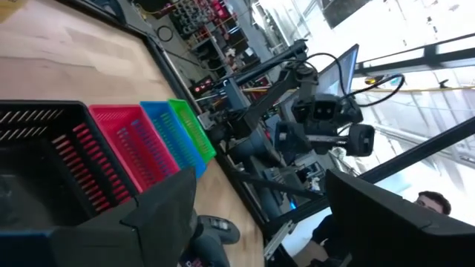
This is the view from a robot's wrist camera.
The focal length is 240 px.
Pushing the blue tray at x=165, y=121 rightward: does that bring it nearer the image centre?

yes

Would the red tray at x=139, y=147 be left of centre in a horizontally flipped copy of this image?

no

